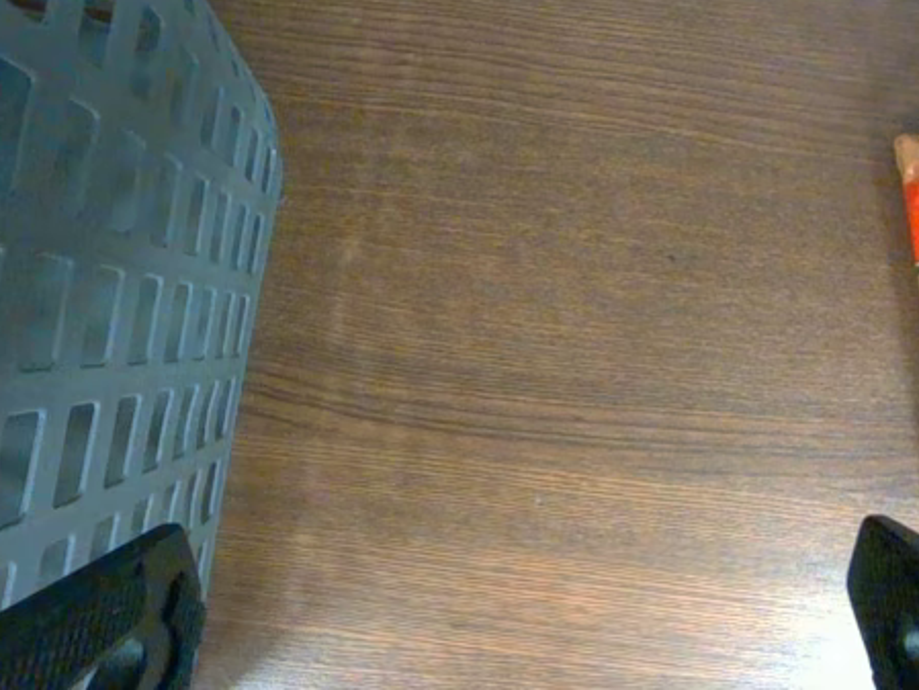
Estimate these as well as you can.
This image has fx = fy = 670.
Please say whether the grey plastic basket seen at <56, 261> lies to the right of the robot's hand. No
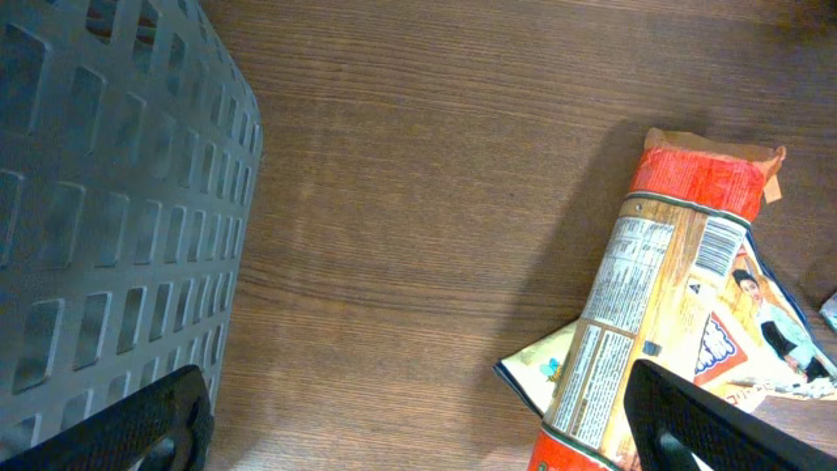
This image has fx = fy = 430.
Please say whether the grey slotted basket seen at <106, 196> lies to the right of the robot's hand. No
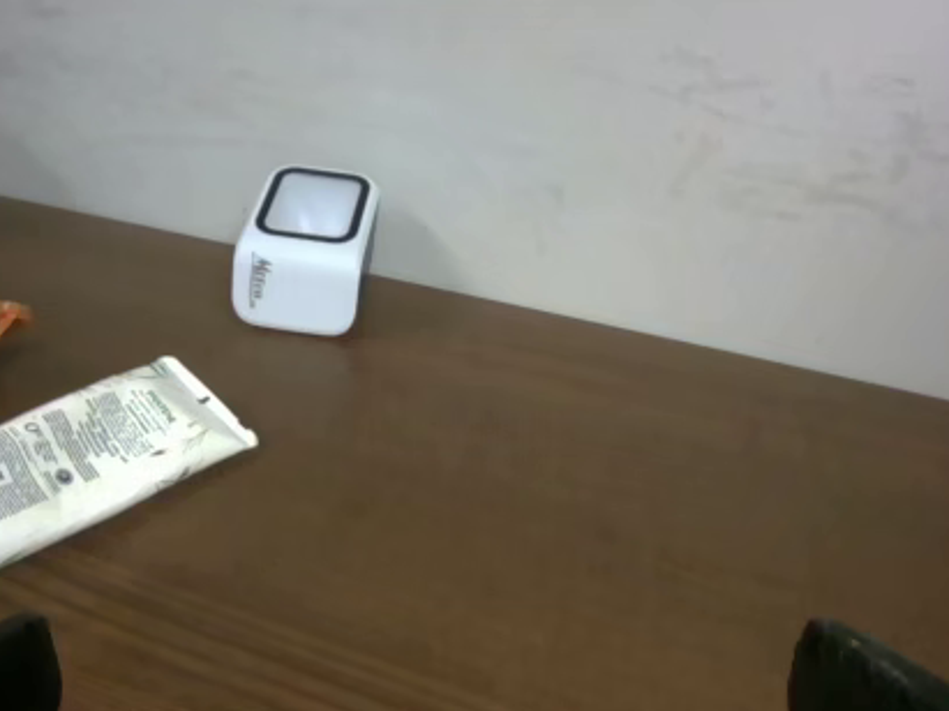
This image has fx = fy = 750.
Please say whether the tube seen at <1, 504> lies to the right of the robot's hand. No
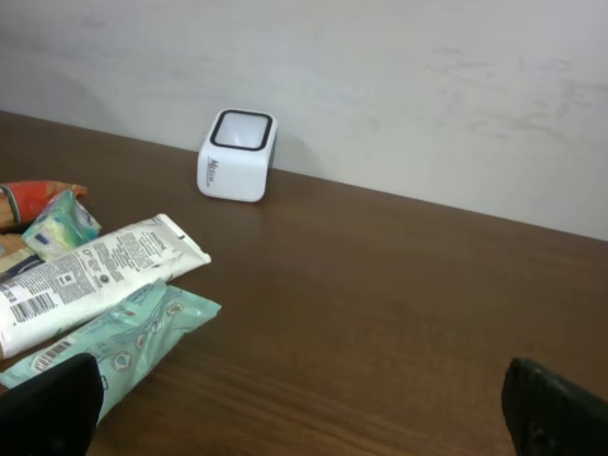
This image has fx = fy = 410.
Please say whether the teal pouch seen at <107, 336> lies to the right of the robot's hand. No
